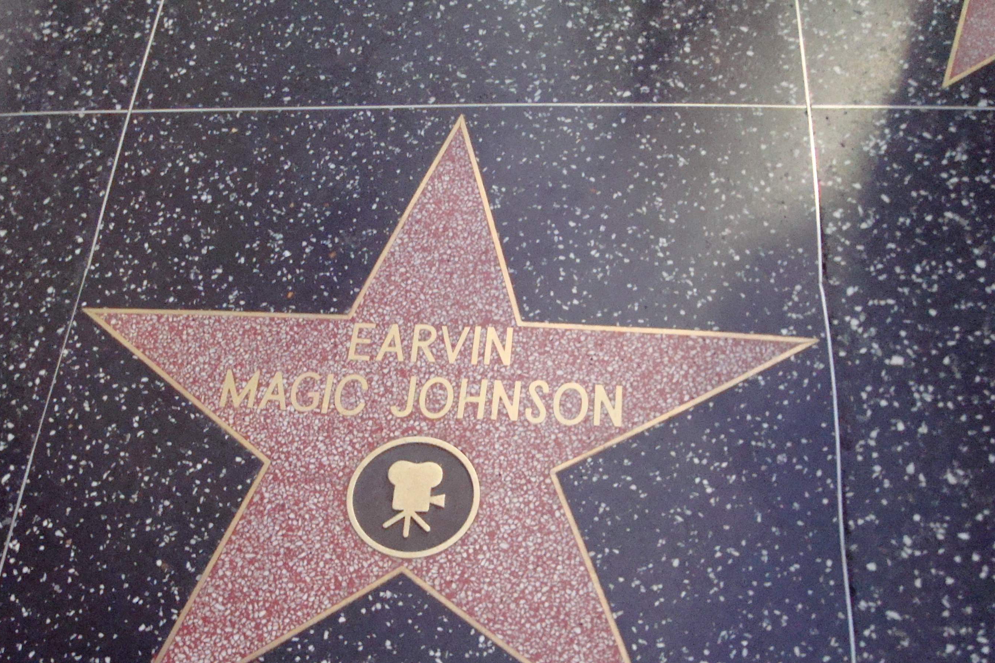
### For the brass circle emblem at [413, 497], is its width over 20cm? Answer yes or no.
No

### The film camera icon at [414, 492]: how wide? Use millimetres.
63mm

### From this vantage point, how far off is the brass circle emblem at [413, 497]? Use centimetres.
112.9cm

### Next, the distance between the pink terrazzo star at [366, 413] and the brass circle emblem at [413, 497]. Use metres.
0.108m

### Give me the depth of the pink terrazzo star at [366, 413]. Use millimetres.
1170mm

